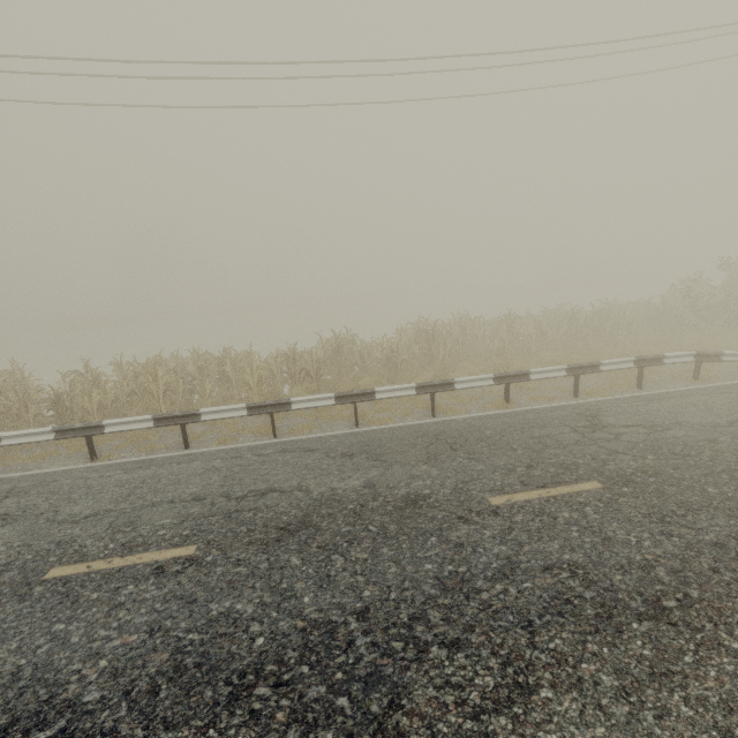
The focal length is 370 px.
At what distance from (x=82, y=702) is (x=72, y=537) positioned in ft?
9.43

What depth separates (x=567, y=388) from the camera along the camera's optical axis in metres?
10.9

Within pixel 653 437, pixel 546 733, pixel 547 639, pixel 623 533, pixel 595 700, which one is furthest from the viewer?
pixel 653 437

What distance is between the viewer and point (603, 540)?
4.46 m

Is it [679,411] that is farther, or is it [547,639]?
[679,411]

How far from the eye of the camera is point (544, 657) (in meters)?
3.21

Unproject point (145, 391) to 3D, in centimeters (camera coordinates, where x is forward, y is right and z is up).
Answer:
(1027, -621, -63)

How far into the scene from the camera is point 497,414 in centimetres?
895

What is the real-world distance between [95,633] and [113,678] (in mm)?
673

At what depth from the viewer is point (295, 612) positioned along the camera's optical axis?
12.5 feet

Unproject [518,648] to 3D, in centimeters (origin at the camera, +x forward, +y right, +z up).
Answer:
(330, 133, -250)

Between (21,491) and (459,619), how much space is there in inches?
317

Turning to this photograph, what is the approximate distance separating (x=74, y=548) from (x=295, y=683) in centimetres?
391

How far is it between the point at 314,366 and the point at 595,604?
365 inches

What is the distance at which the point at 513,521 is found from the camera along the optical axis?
4902 millimetres

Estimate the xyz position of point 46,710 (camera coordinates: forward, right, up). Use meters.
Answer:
(3.07, -2.68, -2.85)

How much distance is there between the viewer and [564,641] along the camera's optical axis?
3326mm

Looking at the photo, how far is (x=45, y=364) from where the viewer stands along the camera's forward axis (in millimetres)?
27578

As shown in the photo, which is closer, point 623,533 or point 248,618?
point 248,618

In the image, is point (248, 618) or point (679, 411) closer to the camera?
point (248, 618)

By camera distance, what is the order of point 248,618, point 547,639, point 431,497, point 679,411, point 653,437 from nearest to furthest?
point 547,639 → point 248,618 → point 431,497 → point 653,437 → point 679,411
